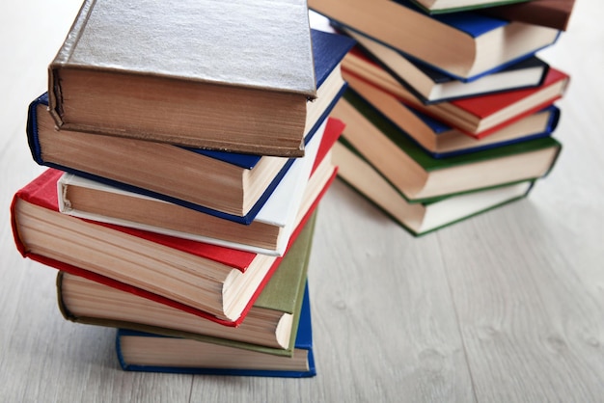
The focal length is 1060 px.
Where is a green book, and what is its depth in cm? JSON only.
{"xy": [180, 323], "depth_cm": 63.5}
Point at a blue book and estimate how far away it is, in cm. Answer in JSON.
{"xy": [183, 164], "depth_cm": 56.7}
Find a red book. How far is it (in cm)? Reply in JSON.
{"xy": [141, 255], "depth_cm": 60.1}
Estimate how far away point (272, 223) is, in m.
0.58
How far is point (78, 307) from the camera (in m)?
0.64
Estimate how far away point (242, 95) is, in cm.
54.2
